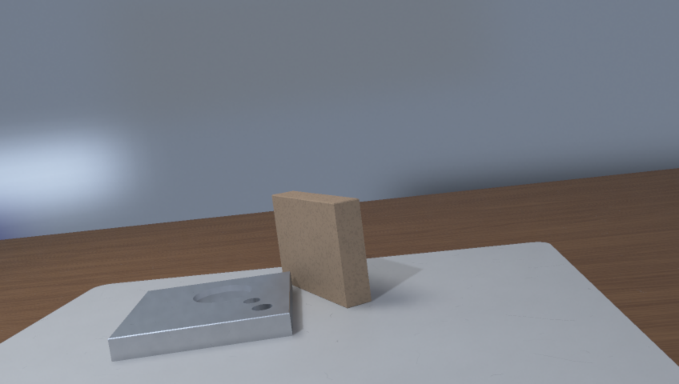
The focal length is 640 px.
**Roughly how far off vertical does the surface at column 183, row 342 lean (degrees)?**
0

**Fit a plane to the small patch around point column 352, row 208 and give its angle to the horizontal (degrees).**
90

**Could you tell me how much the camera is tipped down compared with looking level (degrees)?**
7

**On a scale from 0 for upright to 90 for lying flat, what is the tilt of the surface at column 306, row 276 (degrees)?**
0

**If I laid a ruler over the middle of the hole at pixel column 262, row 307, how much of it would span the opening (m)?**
0.015

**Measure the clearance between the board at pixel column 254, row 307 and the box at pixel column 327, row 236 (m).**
0.005

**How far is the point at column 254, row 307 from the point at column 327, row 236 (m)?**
0.077

